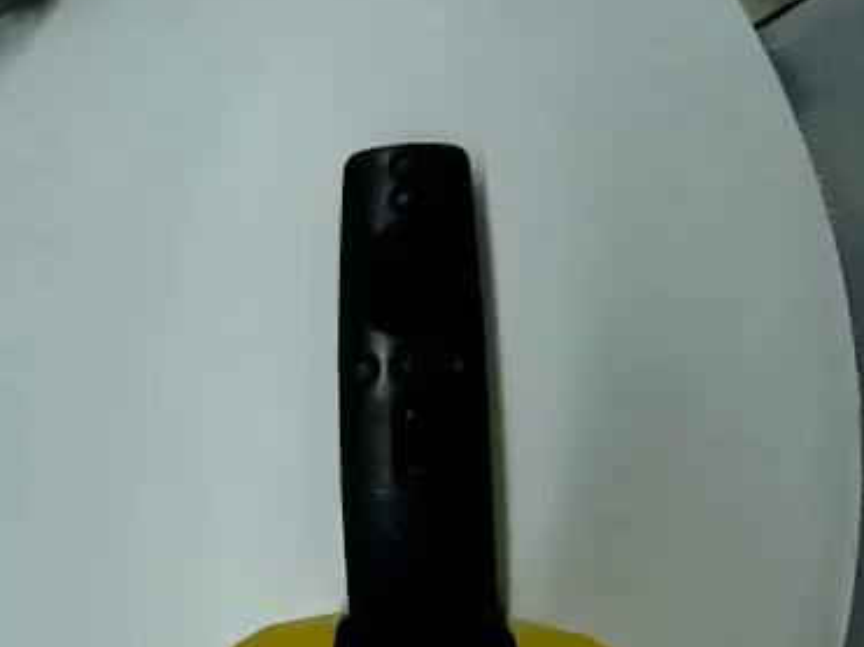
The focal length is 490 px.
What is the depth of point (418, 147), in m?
0.12
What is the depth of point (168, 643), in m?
0.12
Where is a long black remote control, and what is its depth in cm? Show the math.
Location: (415, 399)
Opposite edges: (341, 423), (488, 417)
Size in the image = sqrt((488 - 341)^2 + (423 - 417)^2) = 147 px
Real size ≈ 3.5 cm
Distance = focal length * real size / size in the image = 490 * 3.5 / 147 = 11.7 cm
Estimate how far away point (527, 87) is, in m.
0.15
